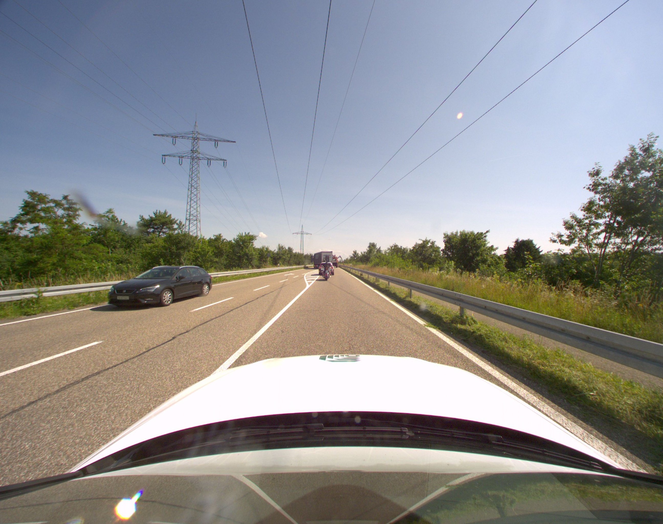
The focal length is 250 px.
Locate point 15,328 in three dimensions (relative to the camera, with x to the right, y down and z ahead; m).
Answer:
(-7.61, 1.60, 5.89)

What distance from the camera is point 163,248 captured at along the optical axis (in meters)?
24.8

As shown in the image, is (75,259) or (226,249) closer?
(75,259)

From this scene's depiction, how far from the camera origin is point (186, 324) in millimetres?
6239

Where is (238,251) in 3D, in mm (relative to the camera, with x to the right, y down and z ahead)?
(-14582, -1263, 36996)

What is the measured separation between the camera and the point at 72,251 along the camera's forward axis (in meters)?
14.8

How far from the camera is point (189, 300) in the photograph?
10.1m

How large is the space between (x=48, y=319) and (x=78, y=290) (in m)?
2.82

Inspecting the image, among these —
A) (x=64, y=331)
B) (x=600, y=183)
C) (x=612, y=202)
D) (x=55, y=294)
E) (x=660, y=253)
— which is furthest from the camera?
(x=600, y=183)

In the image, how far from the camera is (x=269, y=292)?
12730mm

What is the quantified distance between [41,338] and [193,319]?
272 cm

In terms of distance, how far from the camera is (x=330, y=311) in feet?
24.4

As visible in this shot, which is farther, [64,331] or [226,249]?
[226,249]

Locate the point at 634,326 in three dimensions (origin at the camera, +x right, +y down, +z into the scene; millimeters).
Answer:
(6216, 1357, 5166)

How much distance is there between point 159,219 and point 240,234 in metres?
22.2

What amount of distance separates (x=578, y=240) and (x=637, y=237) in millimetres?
2348

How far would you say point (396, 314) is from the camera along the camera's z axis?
7104mm

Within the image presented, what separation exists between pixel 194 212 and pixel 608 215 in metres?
64.5

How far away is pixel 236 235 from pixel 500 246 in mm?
34805

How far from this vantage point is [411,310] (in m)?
7.66

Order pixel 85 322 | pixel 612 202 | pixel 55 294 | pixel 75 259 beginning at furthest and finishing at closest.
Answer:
pixel 75 259 > pixel 612 202 > pixel 55 294 > pixel 85 322

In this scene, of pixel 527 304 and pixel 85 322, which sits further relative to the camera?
pixel 527 304

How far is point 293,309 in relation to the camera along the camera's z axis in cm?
798
